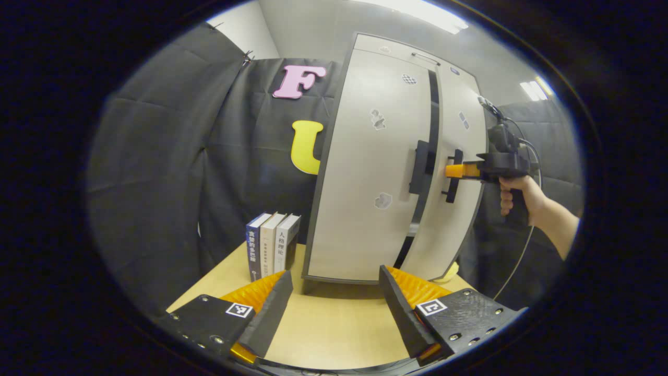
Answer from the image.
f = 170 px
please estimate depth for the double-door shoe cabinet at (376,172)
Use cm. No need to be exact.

Its depth is about 40 centimeters.

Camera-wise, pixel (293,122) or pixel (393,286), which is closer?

The nearer one is pixel (393,286).

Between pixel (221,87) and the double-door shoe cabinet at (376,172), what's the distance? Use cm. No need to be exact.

The distance is about 99 centimeters.

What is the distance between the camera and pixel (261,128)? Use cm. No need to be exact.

Roughly 79 centimeters from the viewpoint.

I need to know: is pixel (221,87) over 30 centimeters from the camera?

yes

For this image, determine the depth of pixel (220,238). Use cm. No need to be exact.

Its depth is about 82 centimeters.

